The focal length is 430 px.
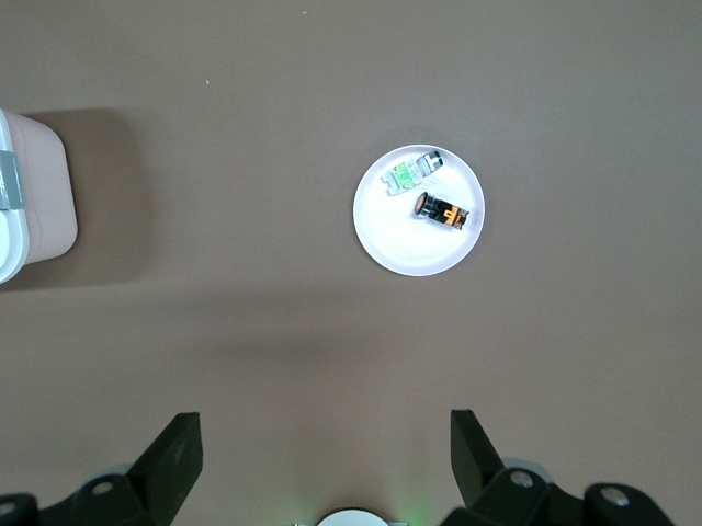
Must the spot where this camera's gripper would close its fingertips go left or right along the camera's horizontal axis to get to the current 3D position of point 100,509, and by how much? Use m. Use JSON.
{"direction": "left", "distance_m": 0.047}

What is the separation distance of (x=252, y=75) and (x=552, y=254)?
1.654 ft

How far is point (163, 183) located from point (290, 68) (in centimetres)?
24.9

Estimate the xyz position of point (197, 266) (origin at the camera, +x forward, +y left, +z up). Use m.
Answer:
(0.640, 0.235, -0.003)

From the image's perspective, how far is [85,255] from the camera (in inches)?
25.37

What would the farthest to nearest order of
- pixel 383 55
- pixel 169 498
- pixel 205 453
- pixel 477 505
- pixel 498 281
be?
pixel 205 453, pixel 498 281, pixel 383 55, pixel 169 498, pixel 477 505

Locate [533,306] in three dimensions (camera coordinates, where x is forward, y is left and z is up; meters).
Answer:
(0.632, -0.269, -0.062)

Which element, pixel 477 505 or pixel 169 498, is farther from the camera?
pixel 169 498

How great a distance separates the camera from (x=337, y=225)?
62.5 cm

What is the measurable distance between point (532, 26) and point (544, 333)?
1.435 feet

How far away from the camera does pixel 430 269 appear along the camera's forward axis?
24.31 inches

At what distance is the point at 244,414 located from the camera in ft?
2.201

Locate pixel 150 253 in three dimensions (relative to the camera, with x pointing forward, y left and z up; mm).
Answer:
(640, 307, 17)

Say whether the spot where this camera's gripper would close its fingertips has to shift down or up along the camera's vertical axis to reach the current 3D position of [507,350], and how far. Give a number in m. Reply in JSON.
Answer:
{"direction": "down", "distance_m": 0.070}

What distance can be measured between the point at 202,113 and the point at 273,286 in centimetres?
27.2

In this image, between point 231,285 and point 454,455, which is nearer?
point 454,455

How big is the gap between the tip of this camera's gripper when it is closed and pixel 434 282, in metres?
0.488

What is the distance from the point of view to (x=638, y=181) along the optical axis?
0.601 m

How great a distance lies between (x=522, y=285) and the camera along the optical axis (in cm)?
62.8

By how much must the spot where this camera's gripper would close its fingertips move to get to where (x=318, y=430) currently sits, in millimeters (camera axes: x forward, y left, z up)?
(506, 44, -202)

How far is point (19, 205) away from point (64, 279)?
19.9 cm

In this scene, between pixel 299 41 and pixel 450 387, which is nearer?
pixel 299 41

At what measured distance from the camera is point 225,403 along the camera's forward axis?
66.9 cm

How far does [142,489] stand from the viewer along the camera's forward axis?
0.112 meters

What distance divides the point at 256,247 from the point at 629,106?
1.860 ft

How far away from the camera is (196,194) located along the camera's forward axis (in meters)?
0.625

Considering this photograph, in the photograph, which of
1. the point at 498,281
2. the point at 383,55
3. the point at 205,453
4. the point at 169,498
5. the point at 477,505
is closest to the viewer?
the point at 477,505
